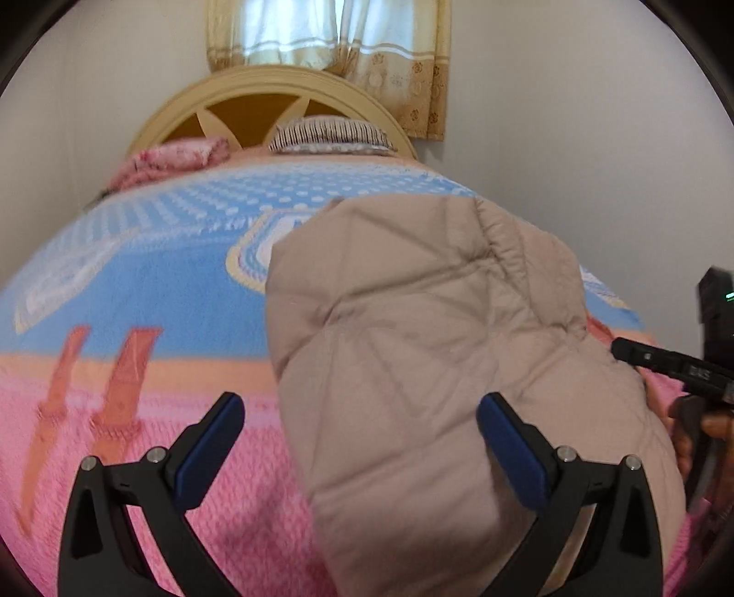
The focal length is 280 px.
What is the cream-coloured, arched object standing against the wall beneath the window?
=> It is the headboard of a bed.
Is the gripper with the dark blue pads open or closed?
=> The gripper is open.
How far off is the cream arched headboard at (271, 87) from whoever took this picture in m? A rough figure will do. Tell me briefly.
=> 1.13 metres from the camera.
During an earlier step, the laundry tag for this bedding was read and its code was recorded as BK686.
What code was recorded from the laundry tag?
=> The code recorded from the laundry tag was BK686.
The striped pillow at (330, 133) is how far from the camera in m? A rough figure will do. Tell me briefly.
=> Roughly 1.19 metres.
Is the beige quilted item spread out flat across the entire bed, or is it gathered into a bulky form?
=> The beige quilted item is gathered into a bulky form.
